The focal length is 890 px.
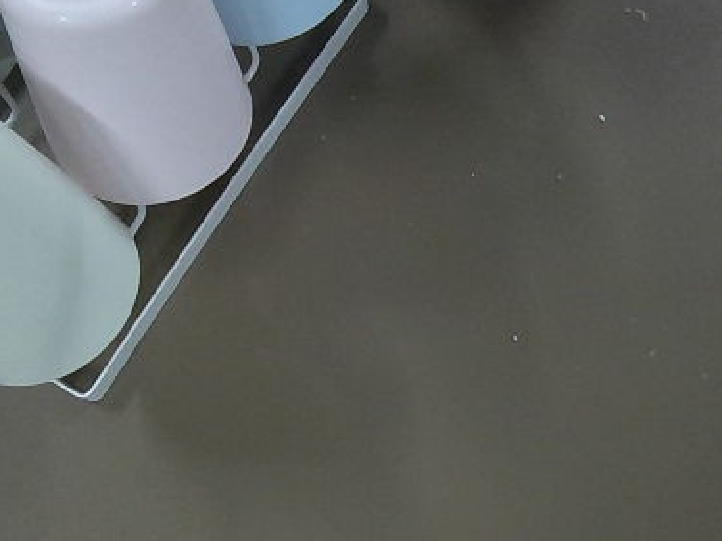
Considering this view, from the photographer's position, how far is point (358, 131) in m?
0.417

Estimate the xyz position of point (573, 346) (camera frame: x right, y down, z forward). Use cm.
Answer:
(9.3, 3.3, 38.7)

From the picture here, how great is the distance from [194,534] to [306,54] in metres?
0.224

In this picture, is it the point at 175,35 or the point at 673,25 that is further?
the point at 673,25

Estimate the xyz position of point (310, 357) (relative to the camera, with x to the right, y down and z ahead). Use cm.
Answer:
(-2.2, 3.8, 39.2)

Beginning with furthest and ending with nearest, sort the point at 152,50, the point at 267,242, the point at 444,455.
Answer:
the point at 267,242 → the point at 444,455 → the point at 152,50

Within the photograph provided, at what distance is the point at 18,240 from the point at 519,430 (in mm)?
217

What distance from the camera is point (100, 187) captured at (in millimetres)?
316

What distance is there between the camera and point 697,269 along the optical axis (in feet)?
1.287

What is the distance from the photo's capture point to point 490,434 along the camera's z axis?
37.9cm

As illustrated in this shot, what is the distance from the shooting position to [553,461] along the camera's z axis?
1.229ft

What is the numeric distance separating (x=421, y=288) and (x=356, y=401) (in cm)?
5.8

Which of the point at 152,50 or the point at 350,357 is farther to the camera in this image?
the point at 350,357

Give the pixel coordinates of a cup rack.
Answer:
(202, 233)

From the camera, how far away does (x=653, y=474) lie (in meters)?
0.371

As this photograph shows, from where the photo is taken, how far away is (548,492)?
37.1cm

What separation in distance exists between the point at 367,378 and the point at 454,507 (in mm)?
67

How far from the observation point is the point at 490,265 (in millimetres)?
398
